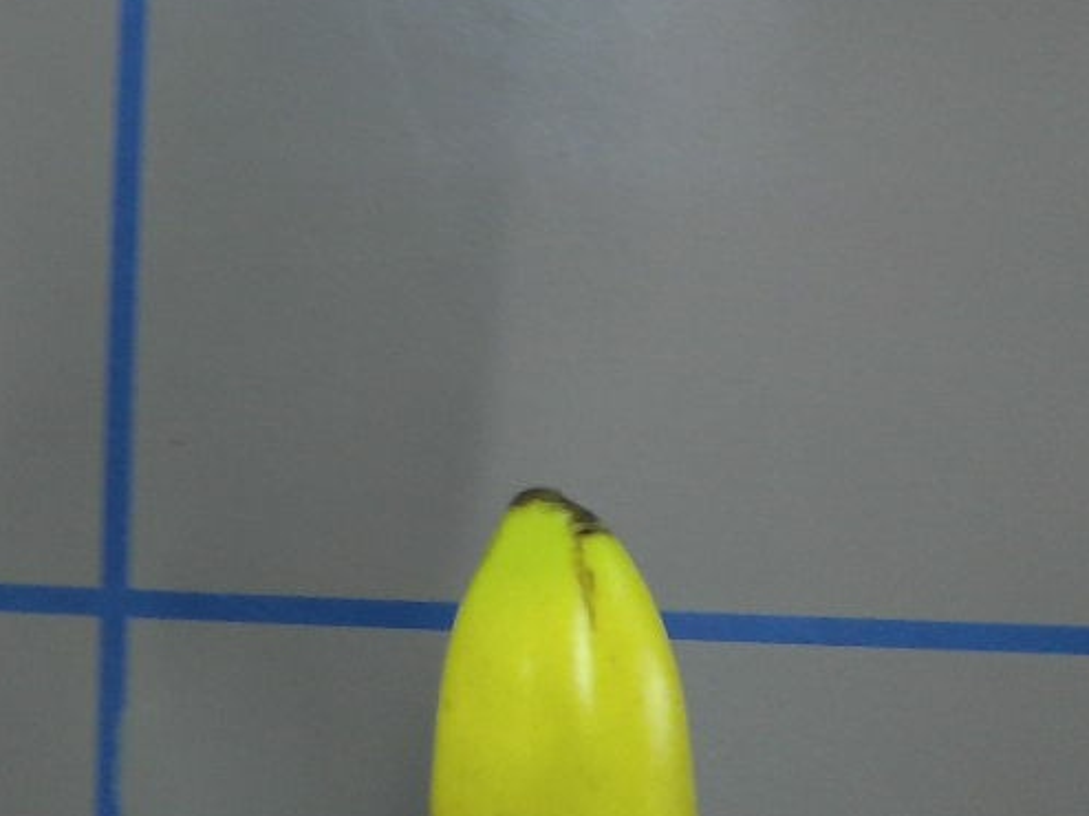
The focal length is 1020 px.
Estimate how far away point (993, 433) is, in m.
0.366
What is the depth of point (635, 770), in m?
0.139
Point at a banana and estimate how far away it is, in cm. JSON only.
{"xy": [565, 766], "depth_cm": 13.8}
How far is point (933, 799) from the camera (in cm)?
36.3
